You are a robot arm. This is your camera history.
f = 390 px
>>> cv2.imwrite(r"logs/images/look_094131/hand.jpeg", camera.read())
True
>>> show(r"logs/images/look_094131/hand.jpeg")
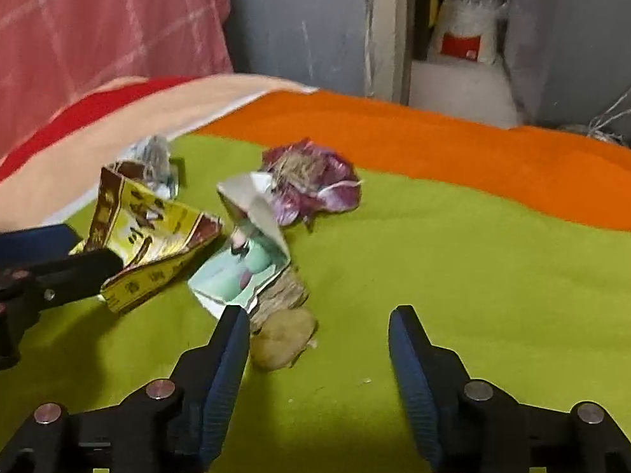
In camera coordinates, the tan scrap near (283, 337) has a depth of 13.3 cm.
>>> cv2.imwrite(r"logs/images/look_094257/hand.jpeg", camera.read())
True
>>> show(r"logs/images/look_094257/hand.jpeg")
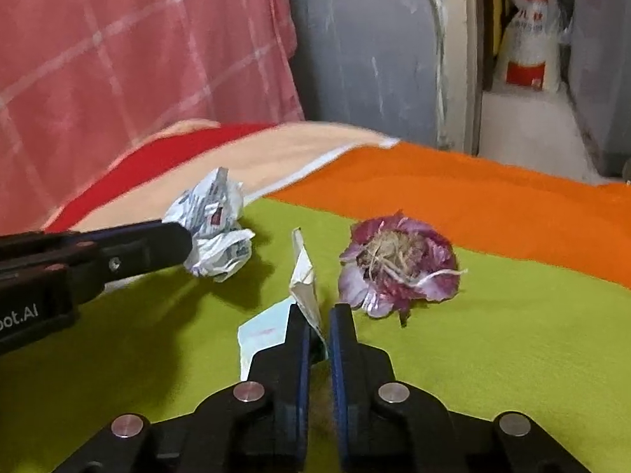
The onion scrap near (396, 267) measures 5.1 cm across.
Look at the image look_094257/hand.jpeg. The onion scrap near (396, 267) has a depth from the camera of 14.8 cm.
